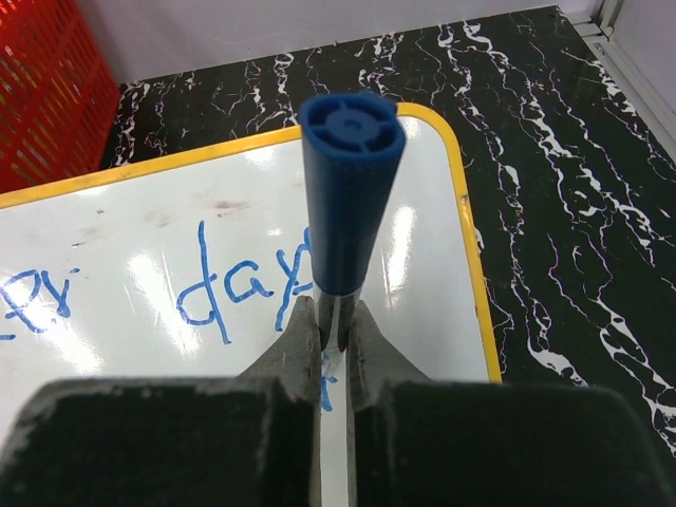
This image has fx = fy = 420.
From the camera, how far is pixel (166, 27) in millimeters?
Around 527 mm

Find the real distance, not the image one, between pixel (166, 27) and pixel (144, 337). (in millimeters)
Around 493 mm

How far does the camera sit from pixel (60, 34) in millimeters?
Around 431 mm

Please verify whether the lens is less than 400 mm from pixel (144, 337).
Yes

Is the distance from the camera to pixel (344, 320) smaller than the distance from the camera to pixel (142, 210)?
Yes

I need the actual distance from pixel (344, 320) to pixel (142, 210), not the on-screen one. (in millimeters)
Around 122 mm

